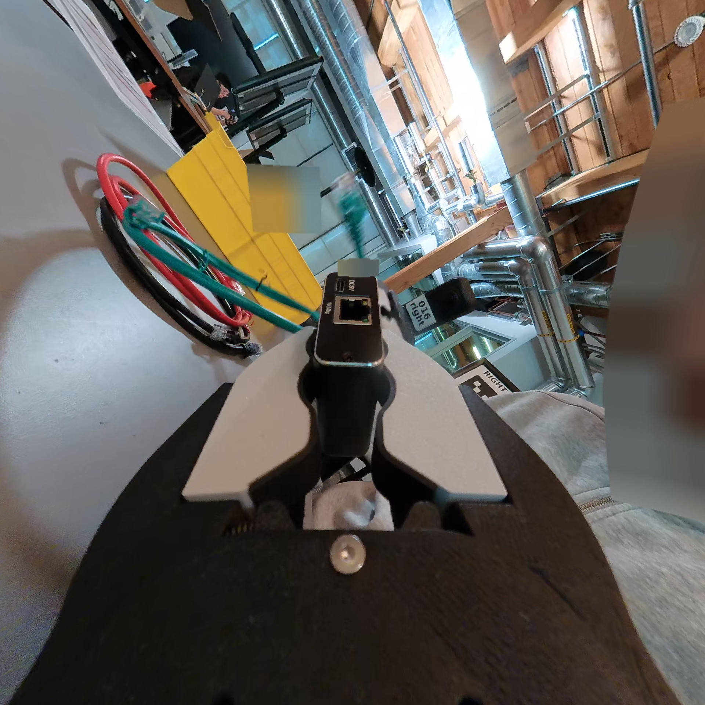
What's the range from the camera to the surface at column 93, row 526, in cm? 9.5 centimeters
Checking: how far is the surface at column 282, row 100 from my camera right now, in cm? 106.3 centimeters
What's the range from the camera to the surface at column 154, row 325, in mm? 186 millimeters
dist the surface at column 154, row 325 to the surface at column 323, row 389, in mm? 146 millimeters
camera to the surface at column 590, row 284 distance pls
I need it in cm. 251.1 centimeters
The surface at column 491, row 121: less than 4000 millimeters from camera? yes
